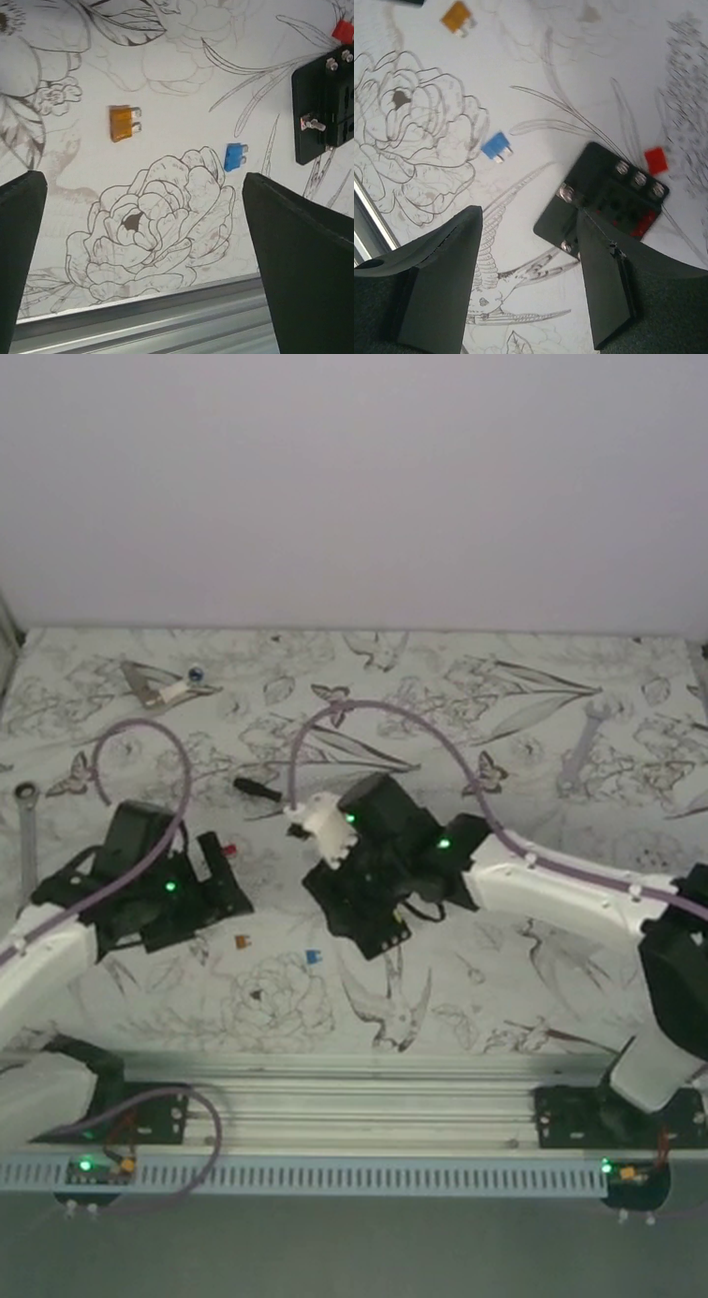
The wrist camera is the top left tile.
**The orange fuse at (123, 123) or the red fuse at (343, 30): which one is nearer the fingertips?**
The nearer one: the orange fuse.

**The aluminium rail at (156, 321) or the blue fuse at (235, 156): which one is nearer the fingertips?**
The nearer one: the blue fuse.

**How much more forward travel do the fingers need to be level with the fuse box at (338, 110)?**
Still 0.101 m.

